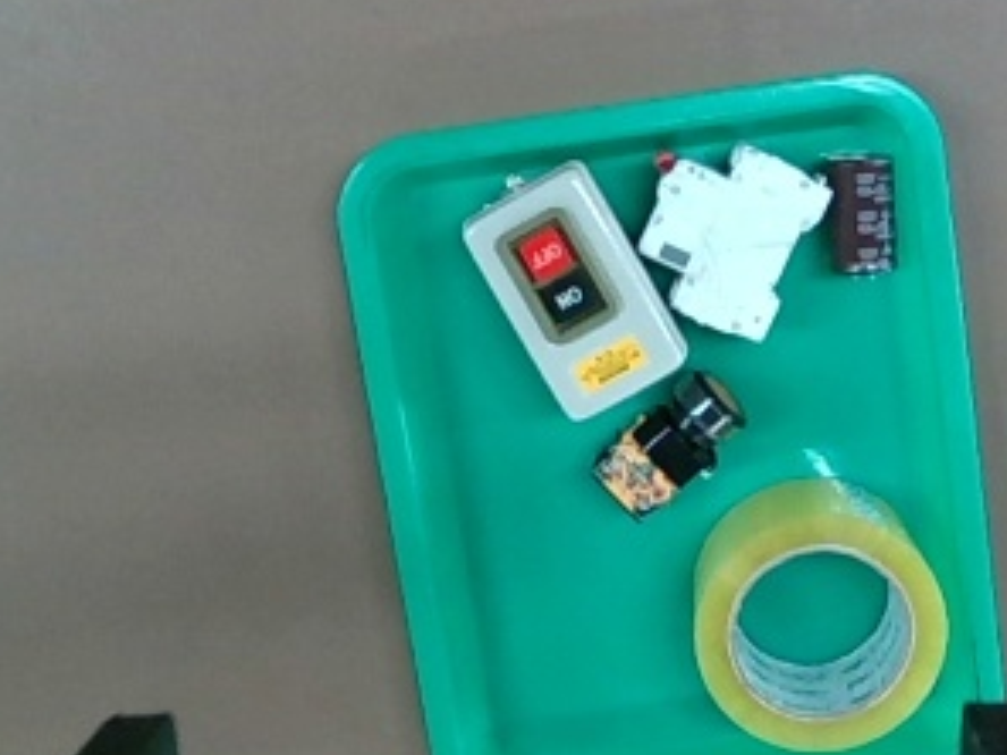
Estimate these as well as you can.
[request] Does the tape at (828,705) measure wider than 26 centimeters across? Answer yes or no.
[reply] no
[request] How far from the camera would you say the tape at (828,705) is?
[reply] Estimated at 589 millimeters.
